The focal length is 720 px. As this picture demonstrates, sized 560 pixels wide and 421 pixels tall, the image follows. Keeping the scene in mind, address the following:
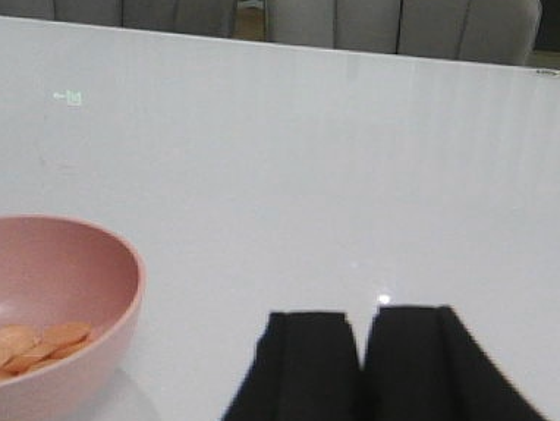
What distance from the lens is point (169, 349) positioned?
0.403 meters

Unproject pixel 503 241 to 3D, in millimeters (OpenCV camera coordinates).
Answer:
(163, 23, 519)

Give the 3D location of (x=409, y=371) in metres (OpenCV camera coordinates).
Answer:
(0.018, 0.023, 0.103)

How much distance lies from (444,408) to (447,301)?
1.200 feet

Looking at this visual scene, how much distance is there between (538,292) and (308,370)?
1.305 ft

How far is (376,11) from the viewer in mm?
1303

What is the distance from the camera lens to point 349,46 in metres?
1.320

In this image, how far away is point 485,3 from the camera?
1.212 m

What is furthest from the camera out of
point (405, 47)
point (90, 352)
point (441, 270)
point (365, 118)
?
point (405, 47)

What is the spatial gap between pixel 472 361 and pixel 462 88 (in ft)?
2.476

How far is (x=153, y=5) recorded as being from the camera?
1.391 meters

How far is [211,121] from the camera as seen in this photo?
68.9 cm

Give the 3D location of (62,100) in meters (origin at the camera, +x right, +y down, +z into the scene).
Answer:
(-0.208, -0.107, 0.715)

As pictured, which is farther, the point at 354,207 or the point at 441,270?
the point at 354,207

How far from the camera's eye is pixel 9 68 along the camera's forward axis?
788mm

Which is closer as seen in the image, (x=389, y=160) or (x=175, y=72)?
(x=389, y=160)

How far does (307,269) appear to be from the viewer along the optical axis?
47.6 centimetres

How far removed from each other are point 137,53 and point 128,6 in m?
0.616

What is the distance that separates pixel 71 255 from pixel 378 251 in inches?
8.09

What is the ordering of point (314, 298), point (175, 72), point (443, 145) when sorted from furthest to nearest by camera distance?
point (175, 72) > point (443, 145) > point (314, 298)

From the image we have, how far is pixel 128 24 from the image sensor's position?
4.697 feet

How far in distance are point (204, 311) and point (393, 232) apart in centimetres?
16.0

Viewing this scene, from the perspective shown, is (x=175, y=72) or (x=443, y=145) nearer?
(x=443, y=145)
